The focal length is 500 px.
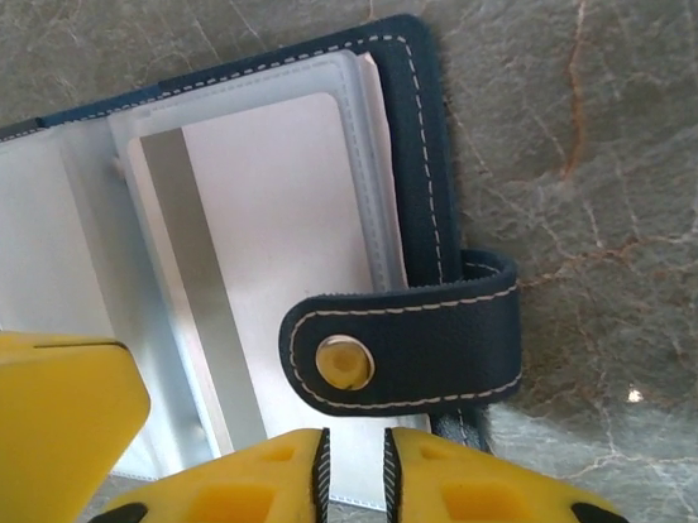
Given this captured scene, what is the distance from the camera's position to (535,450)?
0.100m

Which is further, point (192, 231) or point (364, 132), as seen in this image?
point (192, 231)

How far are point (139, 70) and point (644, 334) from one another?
0.382 feet

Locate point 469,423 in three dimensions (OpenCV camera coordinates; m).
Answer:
(0.025, 0.033, 0.100)

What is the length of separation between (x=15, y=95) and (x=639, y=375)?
0.161m

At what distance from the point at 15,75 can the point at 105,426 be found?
100 millimetres

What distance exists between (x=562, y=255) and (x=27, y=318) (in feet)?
0.474

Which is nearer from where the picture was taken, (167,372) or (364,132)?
(364,132)

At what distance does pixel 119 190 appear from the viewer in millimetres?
114

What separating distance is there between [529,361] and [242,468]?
2.21 inches

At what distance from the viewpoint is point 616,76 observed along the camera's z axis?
74 millimetres

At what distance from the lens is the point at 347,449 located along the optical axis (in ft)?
0.373

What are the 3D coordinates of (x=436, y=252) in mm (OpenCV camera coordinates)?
(16, -2, 89)

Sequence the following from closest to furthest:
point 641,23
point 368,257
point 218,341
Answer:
point 641,23
point 368,257
point 218,341

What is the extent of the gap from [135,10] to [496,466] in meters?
0.114

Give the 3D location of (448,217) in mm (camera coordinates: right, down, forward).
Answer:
(18, -8, 88)

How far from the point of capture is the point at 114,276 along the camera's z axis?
0.400ft

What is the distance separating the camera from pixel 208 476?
0.232ft

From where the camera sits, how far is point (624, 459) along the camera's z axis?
9.3cm

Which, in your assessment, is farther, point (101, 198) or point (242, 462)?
point (101, 198)

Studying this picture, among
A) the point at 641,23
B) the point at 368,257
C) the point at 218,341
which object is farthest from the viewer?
the point at 218,341

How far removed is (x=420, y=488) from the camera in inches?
2.64

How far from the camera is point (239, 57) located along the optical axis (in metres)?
0.100
